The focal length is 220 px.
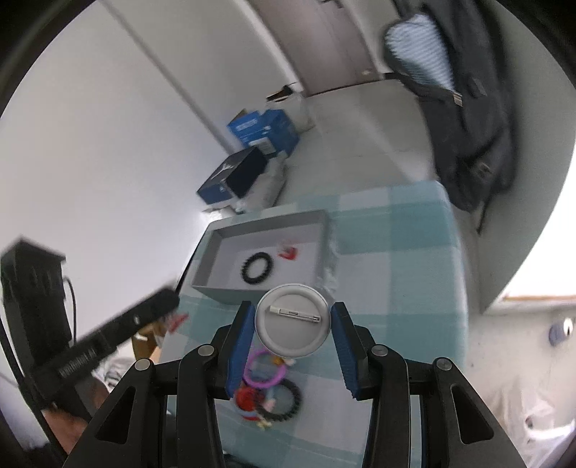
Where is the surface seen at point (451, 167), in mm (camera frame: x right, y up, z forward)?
(291, 152, 314)

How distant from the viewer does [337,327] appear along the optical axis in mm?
102

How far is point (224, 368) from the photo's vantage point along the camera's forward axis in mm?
68

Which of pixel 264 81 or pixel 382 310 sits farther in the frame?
pixel 264 81

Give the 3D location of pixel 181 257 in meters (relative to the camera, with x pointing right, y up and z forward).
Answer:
(-0.597, -0.040, 1.073)

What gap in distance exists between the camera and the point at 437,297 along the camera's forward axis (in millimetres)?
188

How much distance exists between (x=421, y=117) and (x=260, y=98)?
4.141ft

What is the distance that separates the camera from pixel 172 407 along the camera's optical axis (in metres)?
0.247

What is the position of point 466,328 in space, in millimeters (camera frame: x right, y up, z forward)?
(166, -76, 157)

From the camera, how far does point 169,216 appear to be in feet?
3.300

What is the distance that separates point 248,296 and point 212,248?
116 millimetres

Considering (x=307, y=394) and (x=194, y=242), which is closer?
(x=307, y=394)

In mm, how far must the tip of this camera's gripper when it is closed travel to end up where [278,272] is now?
175

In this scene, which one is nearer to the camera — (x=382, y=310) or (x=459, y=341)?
(x=459, y=341)

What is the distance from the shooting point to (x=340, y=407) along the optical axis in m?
0.176

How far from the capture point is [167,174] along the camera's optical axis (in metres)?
0.970

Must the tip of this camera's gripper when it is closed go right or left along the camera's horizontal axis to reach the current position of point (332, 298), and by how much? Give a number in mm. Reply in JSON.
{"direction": "right", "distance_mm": 41}

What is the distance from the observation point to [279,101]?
4.117 ft

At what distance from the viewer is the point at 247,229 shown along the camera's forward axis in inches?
12.19

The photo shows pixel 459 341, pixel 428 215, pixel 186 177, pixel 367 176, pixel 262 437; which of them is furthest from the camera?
pixel 186 177

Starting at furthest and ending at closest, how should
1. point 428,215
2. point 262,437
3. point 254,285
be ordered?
point 254,285 > point 428,215 > point 262,437

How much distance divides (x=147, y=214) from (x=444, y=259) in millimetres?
1139

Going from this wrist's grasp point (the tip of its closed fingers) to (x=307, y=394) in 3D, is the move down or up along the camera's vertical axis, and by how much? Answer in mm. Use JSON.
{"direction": "down", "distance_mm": 116}

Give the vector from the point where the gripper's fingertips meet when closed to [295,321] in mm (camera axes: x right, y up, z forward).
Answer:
(0, -2, -14)

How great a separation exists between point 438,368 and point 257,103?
1925mm

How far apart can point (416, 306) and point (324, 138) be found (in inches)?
54.22

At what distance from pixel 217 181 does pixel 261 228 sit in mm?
868
